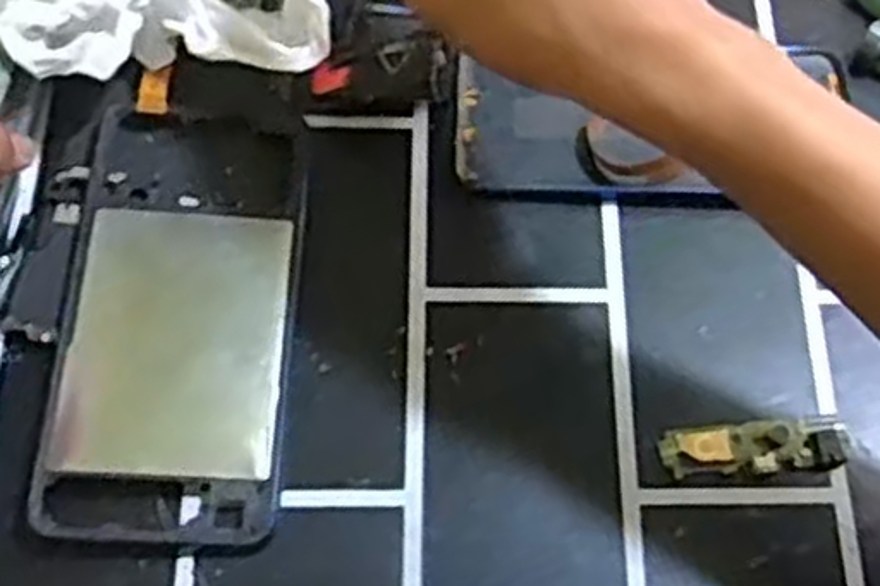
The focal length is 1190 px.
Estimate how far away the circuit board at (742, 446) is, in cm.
40.0
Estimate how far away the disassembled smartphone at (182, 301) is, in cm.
40.3
